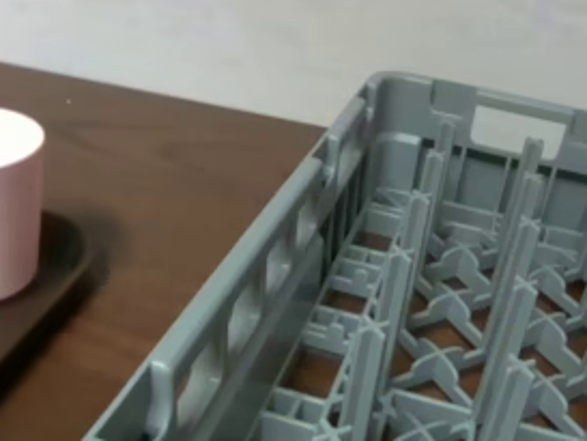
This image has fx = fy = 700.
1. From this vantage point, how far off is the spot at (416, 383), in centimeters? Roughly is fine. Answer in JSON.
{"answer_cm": 34}
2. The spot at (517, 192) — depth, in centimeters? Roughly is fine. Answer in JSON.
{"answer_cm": 43}
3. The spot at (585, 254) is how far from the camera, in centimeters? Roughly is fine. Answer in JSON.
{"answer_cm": 44}
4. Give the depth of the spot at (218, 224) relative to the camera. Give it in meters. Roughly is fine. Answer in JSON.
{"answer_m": 0.47}
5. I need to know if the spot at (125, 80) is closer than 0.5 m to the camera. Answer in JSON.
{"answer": false}
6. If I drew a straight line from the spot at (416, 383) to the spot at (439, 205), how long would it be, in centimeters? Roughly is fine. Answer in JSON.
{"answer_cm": 17}
